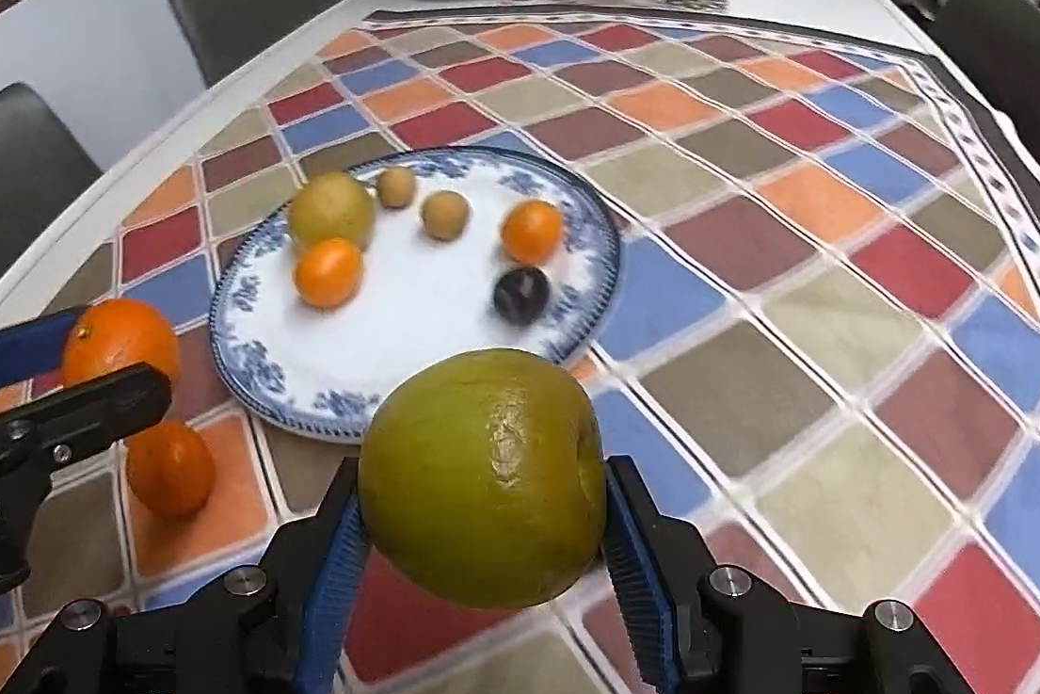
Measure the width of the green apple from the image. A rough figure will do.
44 mm
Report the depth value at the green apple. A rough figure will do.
87 mm
